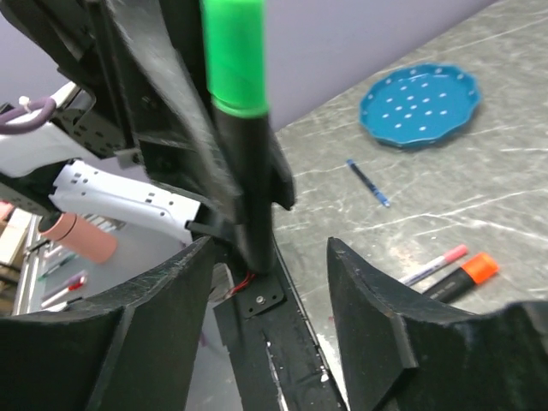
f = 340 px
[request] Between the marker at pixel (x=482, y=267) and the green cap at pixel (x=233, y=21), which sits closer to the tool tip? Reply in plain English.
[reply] Closer one's the green cap.
